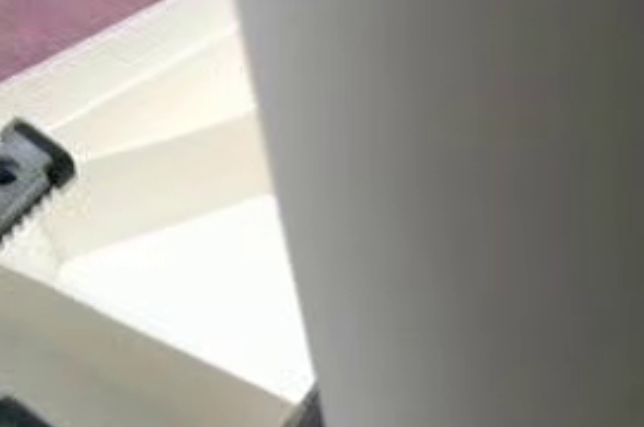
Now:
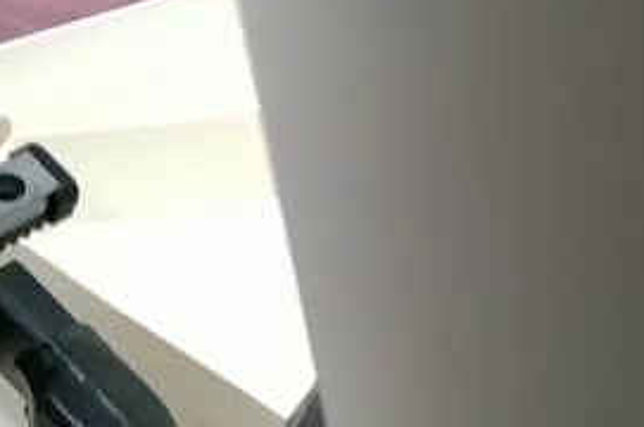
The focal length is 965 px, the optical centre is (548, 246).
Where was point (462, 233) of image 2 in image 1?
out of view
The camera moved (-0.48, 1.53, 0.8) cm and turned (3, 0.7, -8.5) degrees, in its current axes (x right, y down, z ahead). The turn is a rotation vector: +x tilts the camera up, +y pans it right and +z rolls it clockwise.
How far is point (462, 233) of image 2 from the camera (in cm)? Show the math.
Match in image 1: out of view, so can't triangulate
Depth by eye ≈ 5.3 cm
